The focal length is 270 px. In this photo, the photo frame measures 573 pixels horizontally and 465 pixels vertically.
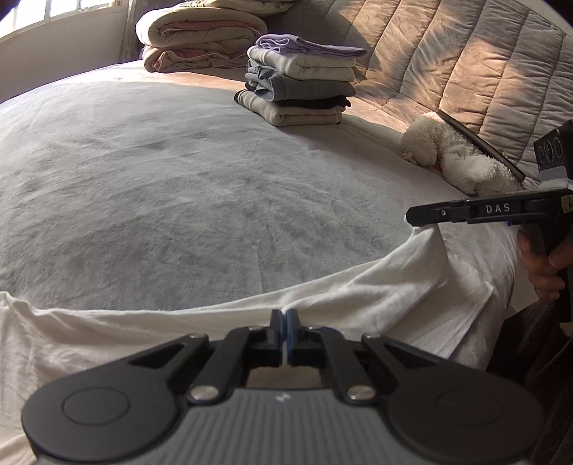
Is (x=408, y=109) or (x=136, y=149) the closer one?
(x=136, y=149)

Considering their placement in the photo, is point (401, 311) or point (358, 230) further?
point (358, 230)

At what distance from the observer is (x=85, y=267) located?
0.184 m

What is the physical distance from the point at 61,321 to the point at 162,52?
3.382 feet

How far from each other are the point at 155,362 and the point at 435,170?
0.591 metres

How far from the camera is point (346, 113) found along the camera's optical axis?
0.606 metres

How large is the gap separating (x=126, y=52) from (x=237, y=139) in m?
2.143

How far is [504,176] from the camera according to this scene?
378 mm

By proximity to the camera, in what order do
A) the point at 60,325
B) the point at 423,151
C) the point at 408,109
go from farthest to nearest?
the point at 408,109, the point at 423,151, the point at 60,325

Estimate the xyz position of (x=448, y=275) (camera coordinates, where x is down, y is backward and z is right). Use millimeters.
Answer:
(26, -257, 185)

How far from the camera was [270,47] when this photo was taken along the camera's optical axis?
1.360 feet

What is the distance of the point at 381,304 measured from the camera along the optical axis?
199 millimetres

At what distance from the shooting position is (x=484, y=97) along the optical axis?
471 mm

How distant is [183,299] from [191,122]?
1.184 feet

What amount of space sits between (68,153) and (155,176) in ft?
0.626

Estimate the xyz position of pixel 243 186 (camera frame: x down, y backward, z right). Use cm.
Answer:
(-7.4, -29.8, -4.5)

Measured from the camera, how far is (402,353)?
81 mm

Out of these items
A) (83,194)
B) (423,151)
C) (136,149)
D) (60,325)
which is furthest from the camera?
(423,151)

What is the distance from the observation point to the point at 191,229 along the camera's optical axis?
9.28 inches

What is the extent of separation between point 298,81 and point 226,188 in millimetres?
289

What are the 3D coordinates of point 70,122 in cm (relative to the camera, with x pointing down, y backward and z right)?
(-27.3, -38.2, -44.8)

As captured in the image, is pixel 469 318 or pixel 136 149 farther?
pixel 136 149

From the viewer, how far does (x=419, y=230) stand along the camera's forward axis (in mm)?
231
